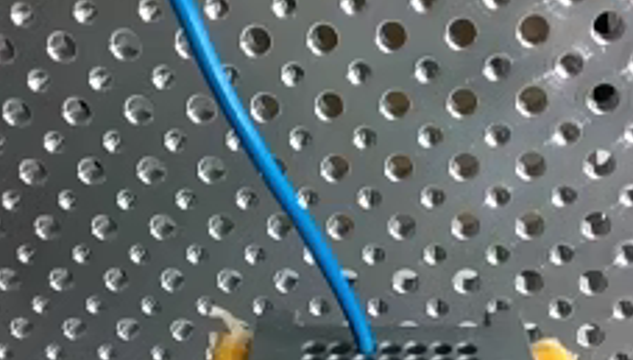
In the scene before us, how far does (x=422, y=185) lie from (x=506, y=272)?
0.131 ft

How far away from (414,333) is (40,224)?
0.20 meters

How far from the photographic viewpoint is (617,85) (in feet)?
0.78

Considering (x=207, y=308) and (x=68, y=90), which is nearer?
(x=68, y=90)

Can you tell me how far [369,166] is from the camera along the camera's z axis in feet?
0.85

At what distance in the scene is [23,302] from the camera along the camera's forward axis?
305 millimetres

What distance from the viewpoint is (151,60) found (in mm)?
260

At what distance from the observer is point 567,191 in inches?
10.02

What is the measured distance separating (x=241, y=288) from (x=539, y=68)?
0.401 feet

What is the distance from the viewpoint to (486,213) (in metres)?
0.26

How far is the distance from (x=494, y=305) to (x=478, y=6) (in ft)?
0.32

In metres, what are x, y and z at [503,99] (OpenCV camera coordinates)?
(0.054, -0.024, 0.244)

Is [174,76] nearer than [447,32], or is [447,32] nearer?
[447,32]

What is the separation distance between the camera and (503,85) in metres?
0.24

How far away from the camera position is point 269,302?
28.8 centimetres

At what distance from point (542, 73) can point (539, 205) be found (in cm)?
4.1

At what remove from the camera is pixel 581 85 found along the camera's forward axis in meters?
0.24

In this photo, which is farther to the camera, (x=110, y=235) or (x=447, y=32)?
(x=110, y=235)

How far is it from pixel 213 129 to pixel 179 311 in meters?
0.07

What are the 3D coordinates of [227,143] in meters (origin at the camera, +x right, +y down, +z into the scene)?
(-0.028, -0.011, 0.266)

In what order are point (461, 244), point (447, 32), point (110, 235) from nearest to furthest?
1. point (447, 32)
2. point (461, 244)
3. point (110, 235)

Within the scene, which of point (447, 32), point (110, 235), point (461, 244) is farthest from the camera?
point (110, 235)

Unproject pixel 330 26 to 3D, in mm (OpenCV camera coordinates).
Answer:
(4, -44, 249)
